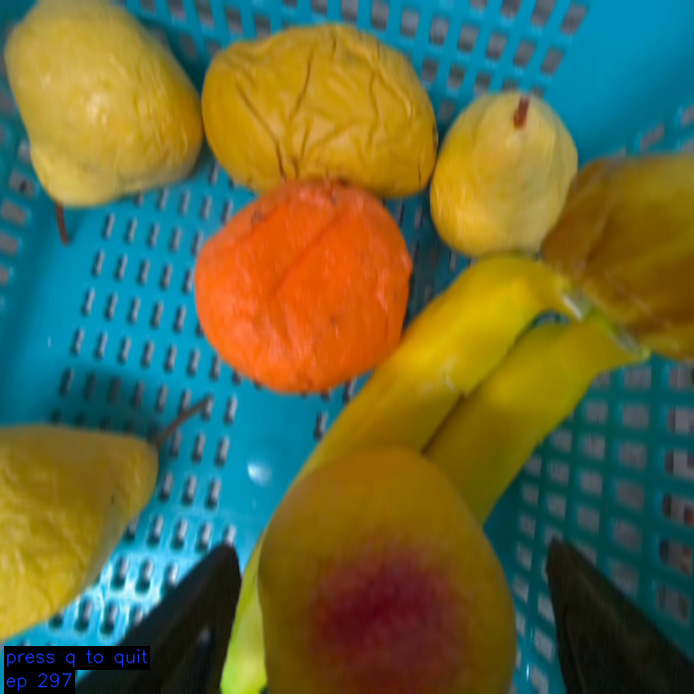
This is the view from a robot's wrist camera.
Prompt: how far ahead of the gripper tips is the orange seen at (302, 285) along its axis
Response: ~0.044 m

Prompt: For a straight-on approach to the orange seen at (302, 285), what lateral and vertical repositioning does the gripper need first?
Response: 0.023 m to the left / 0.051 m up

